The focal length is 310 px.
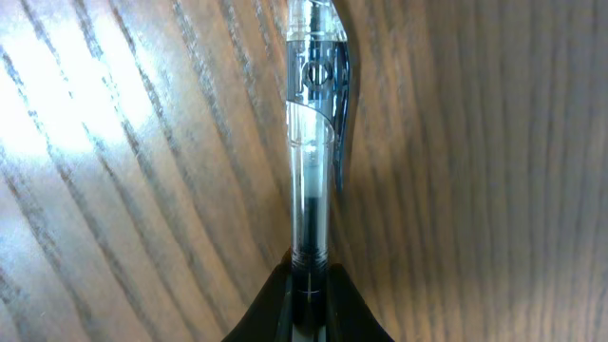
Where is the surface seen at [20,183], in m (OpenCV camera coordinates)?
(-0.072, 0.003, 0.077)

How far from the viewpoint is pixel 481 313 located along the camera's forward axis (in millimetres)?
113

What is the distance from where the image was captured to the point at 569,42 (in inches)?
3.17

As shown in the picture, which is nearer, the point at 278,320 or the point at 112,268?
the point at 278,320

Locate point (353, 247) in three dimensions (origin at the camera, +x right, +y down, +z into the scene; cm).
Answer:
(1.5, 2.3, 9.5)

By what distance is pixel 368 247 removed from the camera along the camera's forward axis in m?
0.096

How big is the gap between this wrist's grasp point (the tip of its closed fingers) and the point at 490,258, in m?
0.064

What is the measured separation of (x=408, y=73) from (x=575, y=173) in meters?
0.066

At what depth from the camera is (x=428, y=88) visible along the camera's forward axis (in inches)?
3.17

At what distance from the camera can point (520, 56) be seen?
8.0 cm

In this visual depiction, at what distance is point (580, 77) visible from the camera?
0.085 meters

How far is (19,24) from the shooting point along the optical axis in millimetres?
65

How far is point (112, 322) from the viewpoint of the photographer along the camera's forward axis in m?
0.096

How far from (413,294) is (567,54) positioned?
84 mm

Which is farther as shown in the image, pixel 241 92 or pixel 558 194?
pixel 558 194

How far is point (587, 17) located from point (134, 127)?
0.118 meters

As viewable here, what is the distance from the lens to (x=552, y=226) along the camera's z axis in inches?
4.03

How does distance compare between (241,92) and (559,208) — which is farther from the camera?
(559,208)

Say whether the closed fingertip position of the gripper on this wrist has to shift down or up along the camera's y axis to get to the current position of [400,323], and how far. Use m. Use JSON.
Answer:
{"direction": "down", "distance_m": 0.021}

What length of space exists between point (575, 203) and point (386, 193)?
0.216 feet

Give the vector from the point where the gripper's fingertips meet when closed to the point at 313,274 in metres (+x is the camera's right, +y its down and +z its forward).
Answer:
(0.003, -0.005, -0.009)

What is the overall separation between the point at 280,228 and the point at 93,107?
5.6 cm

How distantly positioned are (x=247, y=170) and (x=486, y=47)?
0.070m

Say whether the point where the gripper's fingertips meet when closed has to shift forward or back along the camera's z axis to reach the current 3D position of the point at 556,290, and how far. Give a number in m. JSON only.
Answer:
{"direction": "forward", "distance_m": 0.018}

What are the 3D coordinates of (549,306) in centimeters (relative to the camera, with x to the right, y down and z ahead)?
(9.3, 5.1, 11.6)
